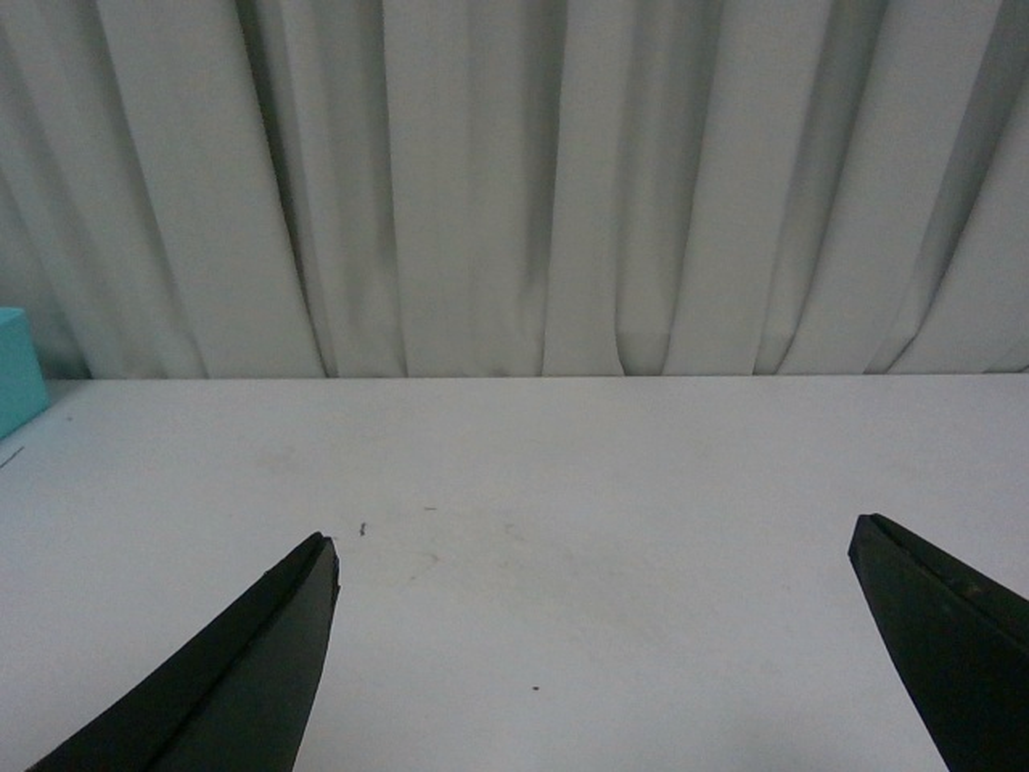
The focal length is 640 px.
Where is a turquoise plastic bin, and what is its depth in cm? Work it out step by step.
Position in the image: (23, 390)
Edges: (24, 316), (24, 423)
Size in the image = 423 - 316 = 107 px
Physical size ≈ 10.2 cm
Distance from the camera = focal length · physical size / size in the image = 640 · 10.2 / 107 = 61.0 cm
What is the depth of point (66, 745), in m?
0.064
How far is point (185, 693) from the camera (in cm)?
6.9
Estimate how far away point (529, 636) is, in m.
0.395
